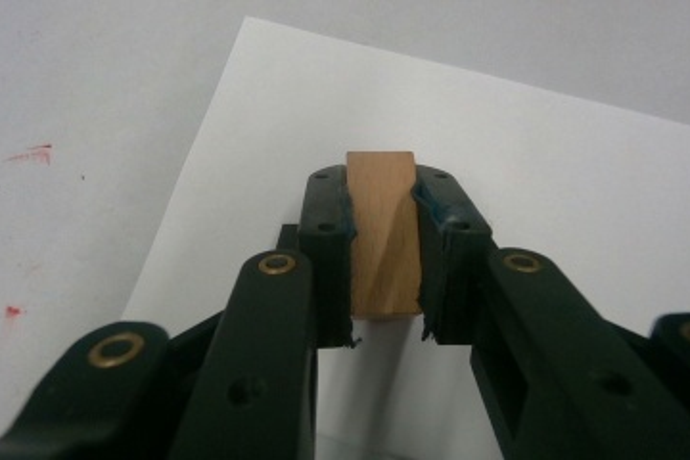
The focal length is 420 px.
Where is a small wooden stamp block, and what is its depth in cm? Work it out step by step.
Location: (382, 240)
Edge pixels: (382, 153), (387, 318)
Span in pixels = sqrt((387 - 382)^2 + (318 - 153)^2) = 165 px
Real span ≈ 3.9 cm
Distance = focal length * real span / span in pixels = 420 * 3.9 / 165 = 9.9 cm
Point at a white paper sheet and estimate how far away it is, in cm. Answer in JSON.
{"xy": [545, 192], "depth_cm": 11.3}
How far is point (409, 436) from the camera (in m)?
0.098
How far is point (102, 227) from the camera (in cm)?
10.9
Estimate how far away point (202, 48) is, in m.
0.123
